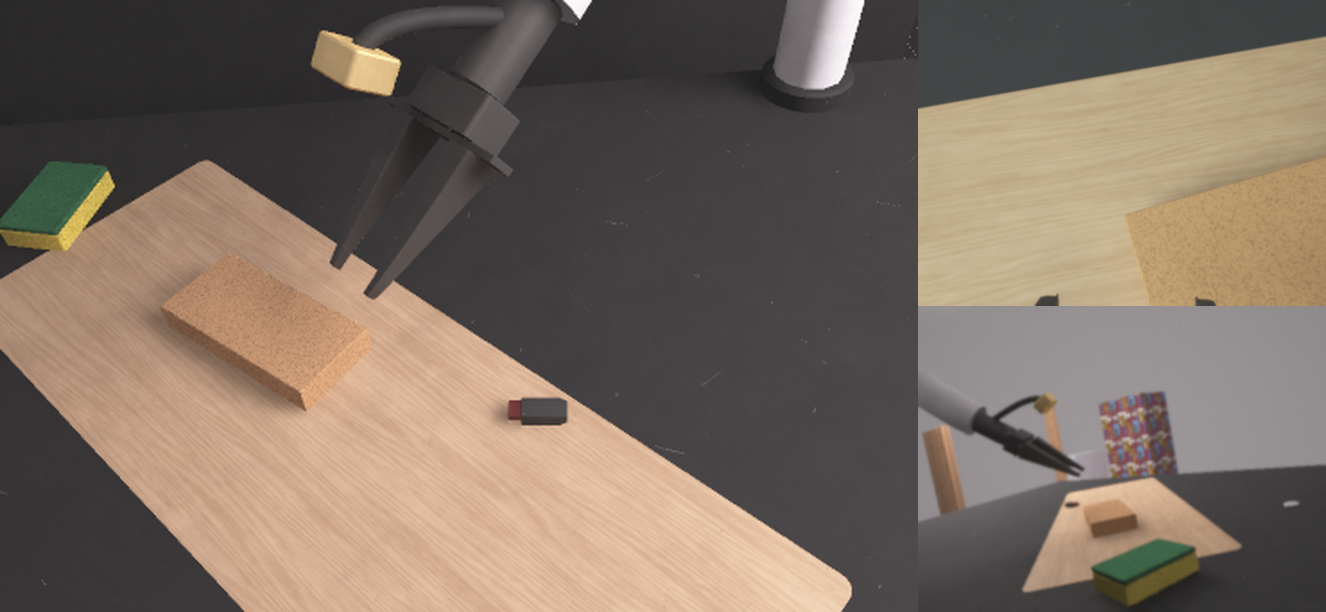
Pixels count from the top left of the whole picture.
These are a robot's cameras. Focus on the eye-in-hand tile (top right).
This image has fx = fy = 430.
Forward distance along the gripper's axis, fingertips to the box in cm? Roughly is fine. Number only.
=> 7
Right or left: which way to slide the gripper toward the box?
=> right
